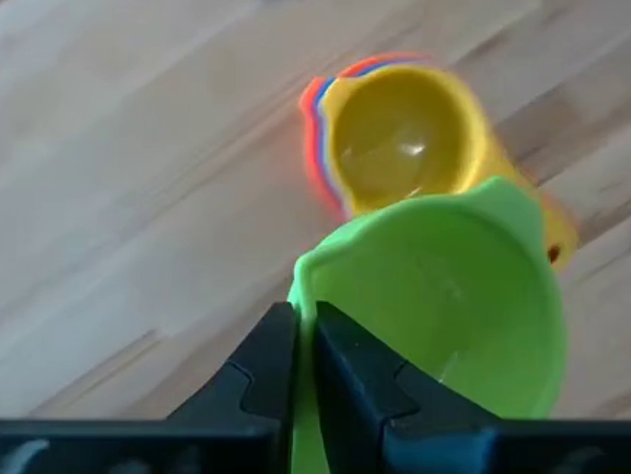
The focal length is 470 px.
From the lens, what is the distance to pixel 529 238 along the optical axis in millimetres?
120

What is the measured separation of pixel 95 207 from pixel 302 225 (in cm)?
12.6

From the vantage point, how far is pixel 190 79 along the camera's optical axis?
27.2cm

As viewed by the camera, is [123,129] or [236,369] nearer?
[236,369]

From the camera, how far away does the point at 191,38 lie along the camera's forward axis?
0.270m

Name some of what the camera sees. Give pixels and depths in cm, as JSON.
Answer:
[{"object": "green cup", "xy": [433, 320], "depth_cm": 12.6}]

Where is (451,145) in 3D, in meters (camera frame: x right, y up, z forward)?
(0.065, 0.045, 0.240)

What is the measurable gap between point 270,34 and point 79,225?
0.528 feet

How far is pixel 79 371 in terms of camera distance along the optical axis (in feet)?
0.916

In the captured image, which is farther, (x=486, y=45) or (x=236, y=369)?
(x=486, y=45)

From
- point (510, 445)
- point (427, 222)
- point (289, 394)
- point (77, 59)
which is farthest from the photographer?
point (77, 59)

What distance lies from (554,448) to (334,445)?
5.1 centimetres

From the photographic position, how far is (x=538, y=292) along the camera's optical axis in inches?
4.82

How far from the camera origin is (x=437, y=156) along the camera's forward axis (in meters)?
0.248

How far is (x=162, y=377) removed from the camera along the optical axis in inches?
11.15

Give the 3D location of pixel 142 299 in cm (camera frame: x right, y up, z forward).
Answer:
(-10.6, -3.8, 27.9)

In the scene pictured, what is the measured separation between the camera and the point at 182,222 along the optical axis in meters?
0.278
